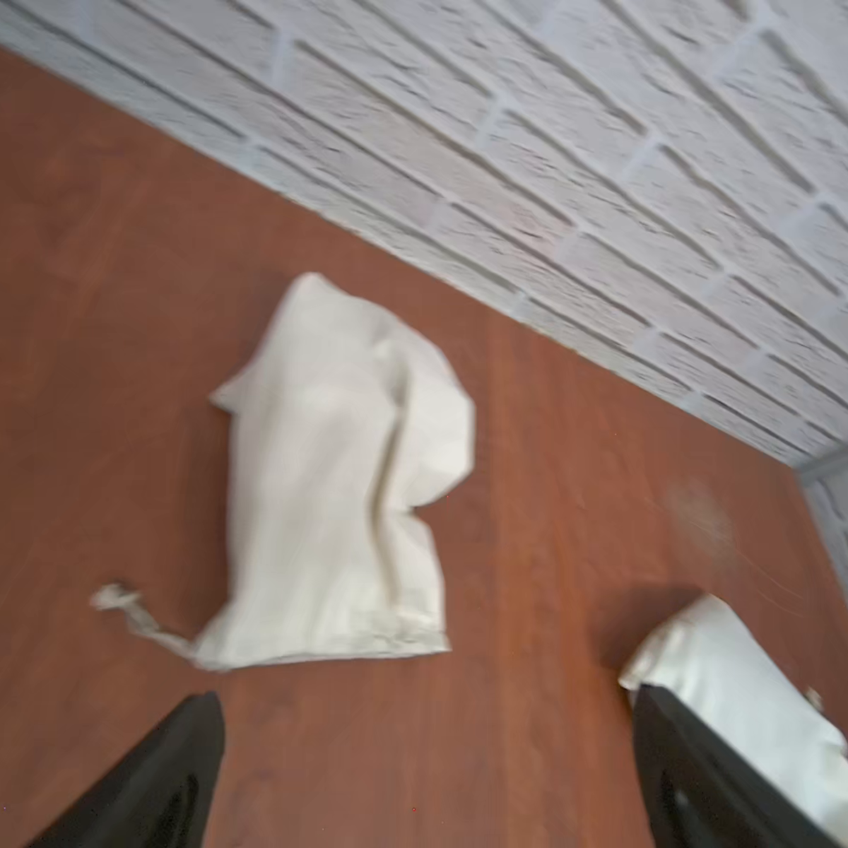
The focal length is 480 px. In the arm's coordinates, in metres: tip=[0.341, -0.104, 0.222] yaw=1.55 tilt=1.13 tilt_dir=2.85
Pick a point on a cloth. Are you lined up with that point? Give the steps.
Cloth: pixel (702, 658)
Going straight down, the gripper lands at: (234, 750)
Offset right in the picture ≈ 0.318 m
Offset up in the picture ≈ 0.060 m
Picture right, in the arm's axes = (cos(yaw), sin(yaw)) = (cos(1.55), sin(1.55)) = (0.021, 1.000)
Picture up, in the arm's axes = (-sin(yaw), cos(yaw)) = (-1.000, 0.021)
Move = offset right × picture right + offset up × picture up = 0.318 × (0.021, 1.000) + 0.060 × (-1.000, 0.021) = (-0.053, 0.319) m
Target = tip + move = (0.341, -0.104) + (-0.053, 0.319) = (0.288, 0.215) m
Length of the move = √((-0.053)² + 0.319²) = 0.323 m
Lined up (within 0.02 m)? 0.323 ≥ 0.02, so no
